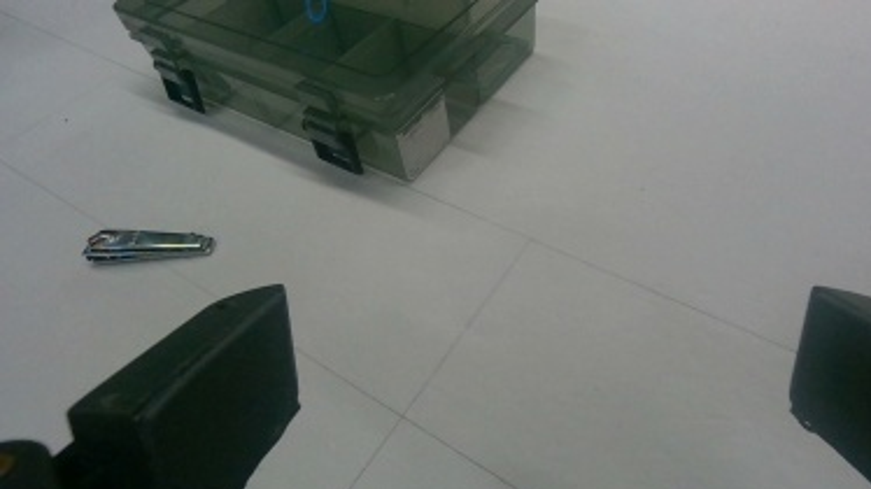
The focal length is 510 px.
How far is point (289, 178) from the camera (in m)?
0.259
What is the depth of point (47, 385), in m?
0.202
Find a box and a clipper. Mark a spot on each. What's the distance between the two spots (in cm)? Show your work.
Box: at (336, 71), depth ≈ 22.1 cm
Clipper: at (147, 245), depth ≈ 23.0 cm
Offset in the image plane ≈ 11.7 cm
Depth offset = 23.0 - 22.1 = 0.9 cm
Straight-line distance = sqrt(offset in the image plane^2 + depth offset^2) = sqrt(11.7^2 + 0.9^2) = 11.7 cm
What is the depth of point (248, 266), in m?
0.228
